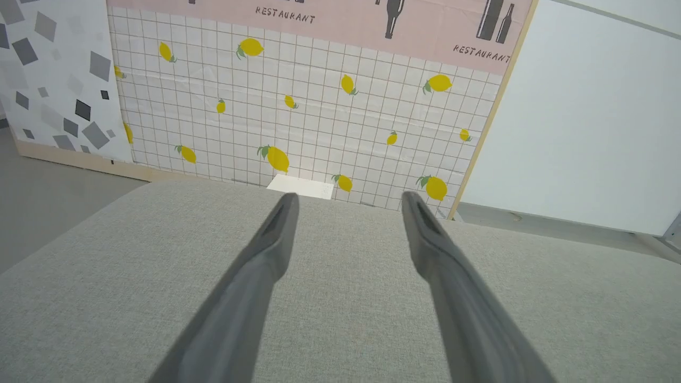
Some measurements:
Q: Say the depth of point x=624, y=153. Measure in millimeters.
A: Point x=624, y=153 sits 1046 mm from the camera.
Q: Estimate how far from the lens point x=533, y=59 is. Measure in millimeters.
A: Measured from the camera, point x=533, y=59 is 930 mm away.
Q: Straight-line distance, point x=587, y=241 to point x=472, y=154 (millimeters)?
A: Point x=472, y=154 lies at a distance from point x=587, y=241 of about 843 mm.
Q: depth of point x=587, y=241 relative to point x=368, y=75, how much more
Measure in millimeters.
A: Measured from the camera, point x=587, y=241 sits behind point x=368, y=75 by 349 mm.
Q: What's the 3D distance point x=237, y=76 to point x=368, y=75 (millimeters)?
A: Point x=237, y=76 and point x=368, y=75 sit about 432 mm from each other.
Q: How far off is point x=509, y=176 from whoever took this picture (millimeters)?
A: The camera sees point x=509, y=176 at a depth of 1137 mm.
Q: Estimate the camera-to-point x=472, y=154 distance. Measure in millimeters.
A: The distance from the camera to point x=472, y=154 is 916 mm.
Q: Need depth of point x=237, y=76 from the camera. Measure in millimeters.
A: Point x=237, y=76 has a depth from the camera of 860 mm.
